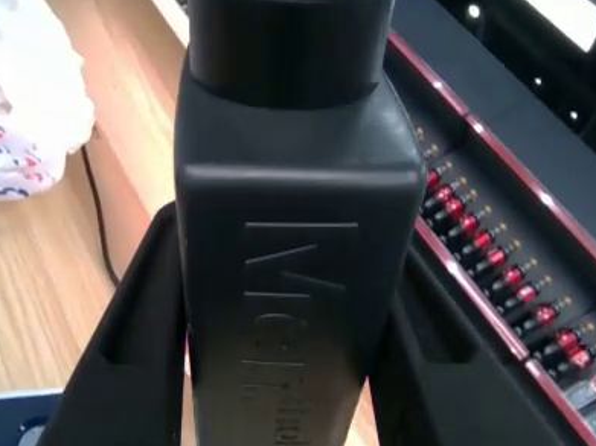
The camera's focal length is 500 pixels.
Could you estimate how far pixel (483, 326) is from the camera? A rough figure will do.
I'd estimate 182 centimeters.

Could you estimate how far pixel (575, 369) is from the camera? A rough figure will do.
I'd estimate 172 centimeters.

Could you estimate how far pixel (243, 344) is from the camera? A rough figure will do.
I'd estimate 9 centimeters.

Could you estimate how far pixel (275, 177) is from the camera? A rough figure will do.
I'd estimate 7 centimeters.

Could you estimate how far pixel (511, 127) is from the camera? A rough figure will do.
I'd estimate 194 centimeters.

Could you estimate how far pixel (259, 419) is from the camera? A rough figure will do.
I'd estimate 10 centimeters.

